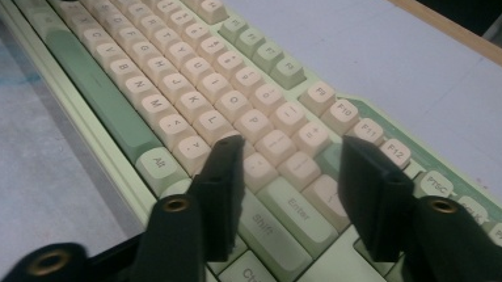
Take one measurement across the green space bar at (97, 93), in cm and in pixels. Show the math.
True size ≈ 1.7 cm
Edge pixels: (87, 102), (111, 84)
Size in pixels = √((111 − 87)² + (102 − 84)²) = 30 px
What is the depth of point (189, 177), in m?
0.143
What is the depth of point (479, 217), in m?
0.140
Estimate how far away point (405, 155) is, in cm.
15.6
